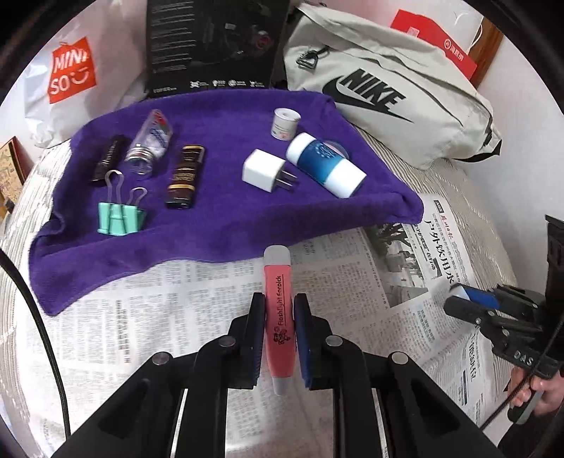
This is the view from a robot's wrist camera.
Please determine how far apart pixel (408, 174) and pixel (161, 128) are. (Unit: millimeters)
335 millimeters
For this image, determine the depth of pixel (128, 214). (Unit: millimeters)
136 millimeters
What's the range from the camera to pixel (251, 63)? (Unit: millimeters)
252 millimeters
Of the two, pixel (161, 128) and pixel (200, 245), which is closest to the camera?
pixel (200, 245)
Roughly how far is pixel (128, 214) from pixel (219, 86) in the actual scene? (Unit: millimeters)
279 millimeters
